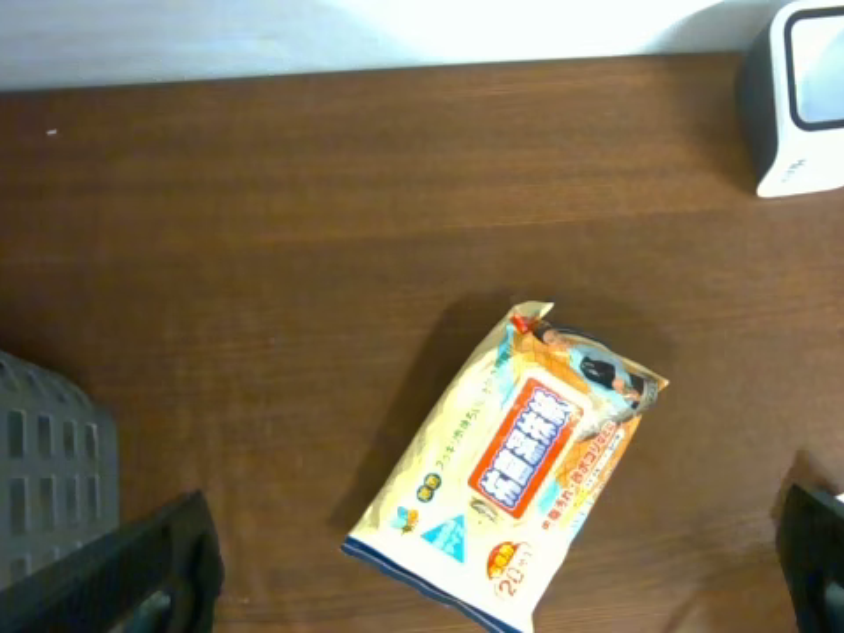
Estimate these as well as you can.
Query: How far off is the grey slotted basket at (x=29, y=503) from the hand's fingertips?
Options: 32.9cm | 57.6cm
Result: 32.9cm
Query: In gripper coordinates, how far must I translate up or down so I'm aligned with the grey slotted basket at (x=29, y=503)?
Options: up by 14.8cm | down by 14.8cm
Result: down by 14.8cm
